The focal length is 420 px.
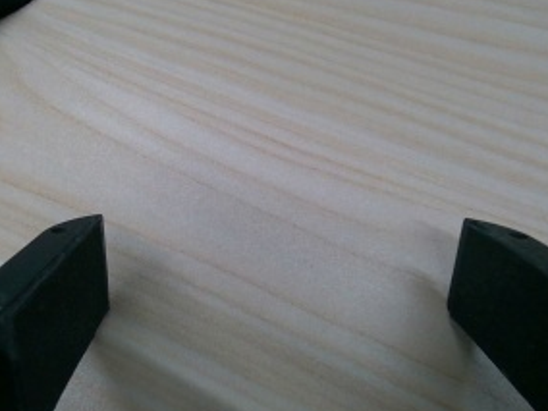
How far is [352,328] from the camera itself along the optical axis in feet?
0.33

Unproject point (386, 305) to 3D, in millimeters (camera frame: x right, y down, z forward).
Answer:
(27, 24, 104)

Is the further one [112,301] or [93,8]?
[93,8]

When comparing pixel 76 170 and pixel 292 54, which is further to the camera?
pixel 292 54

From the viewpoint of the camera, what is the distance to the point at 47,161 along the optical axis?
116 mm

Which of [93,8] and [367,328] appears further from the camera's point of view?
[93,8]

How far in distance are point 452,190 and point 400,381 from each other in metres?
0.06

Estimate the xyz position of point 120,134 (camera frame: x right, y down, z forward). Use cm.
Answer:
(-4.6, -2.2, 12.3)

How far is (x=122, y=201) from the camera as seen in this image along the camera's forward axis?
112mm

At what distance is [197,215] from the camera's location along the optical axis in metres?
0.11

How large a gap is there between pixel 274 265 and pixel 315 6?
0.10m

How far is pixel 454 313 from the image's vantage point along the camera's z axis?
0.336ft

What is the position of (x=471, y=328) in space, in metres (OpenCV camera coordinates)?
(0.041, 0.026, 0.092)

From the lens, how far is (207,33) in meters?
0.15

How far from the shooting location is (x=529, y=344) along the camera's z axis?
7.3 centimetres

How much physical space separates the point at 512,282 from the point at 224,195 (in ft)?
0.23

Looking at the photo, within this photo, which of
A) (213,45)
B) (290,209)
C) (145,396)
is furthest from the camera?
(213,45)

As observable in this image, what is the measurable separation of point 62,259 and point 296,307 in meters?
0.06

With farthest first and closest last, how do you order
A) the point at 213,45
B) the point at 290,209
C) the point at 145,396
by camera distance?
1. the point at 213,45
2. the point at 290,209
3. the point at 145,396

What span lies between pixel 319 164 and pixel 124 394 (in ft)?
0.25

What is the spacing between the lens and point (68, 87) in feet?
0.43

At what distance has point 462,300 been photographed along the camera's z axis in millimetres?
94
